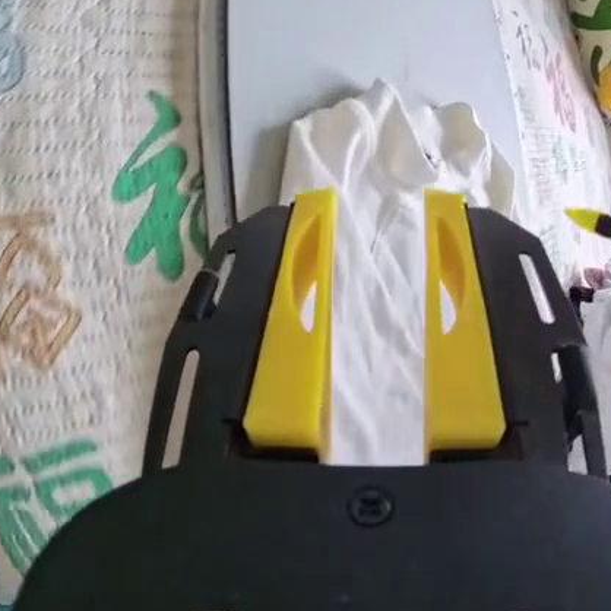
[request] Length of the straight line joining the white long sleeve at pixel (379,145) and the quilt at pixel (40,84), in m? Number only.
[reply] 0.25
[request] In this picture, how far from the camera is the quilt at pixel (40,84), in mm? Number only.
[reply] 197
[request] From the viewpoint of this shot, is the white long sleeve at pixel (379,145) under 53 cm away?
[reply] yes
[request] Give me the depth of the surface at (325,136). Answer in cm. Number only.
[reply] 28
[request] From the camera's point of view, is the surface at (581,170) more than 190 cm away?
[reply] no
